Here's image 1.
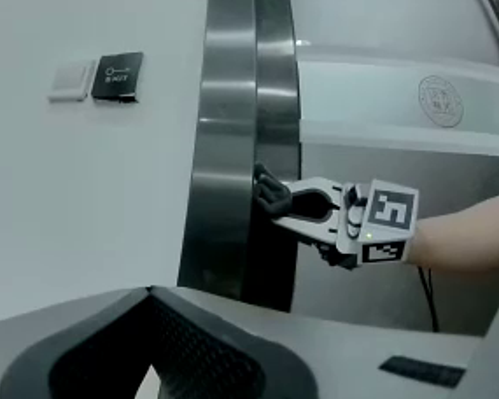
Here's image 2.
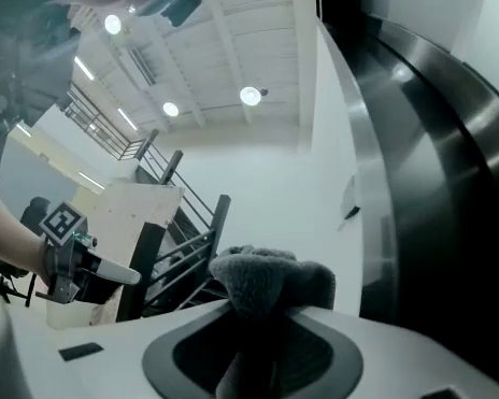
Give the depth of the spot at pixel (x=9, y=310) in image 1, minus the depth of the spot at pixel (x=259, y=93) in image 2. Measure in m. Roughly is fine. -3.28 m
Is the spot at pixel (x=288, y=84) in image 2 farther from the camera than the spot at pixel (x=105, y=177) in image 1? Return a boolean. true
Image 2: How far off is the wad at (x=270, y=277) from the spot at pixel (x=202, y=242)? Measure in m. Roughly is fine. 2.36 m
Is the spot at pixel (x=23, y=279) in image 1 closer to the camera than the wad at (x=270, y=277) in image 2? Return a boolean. false
